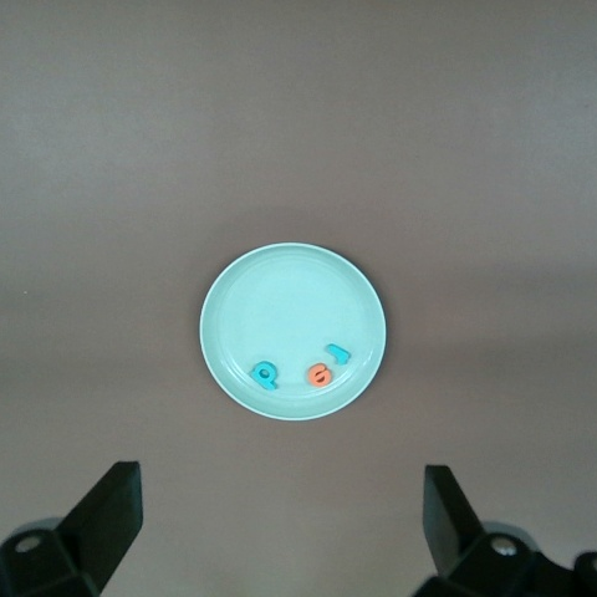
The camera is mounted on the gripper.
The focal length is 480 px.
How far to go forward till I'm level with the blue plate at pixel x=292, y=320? about 36.8cm
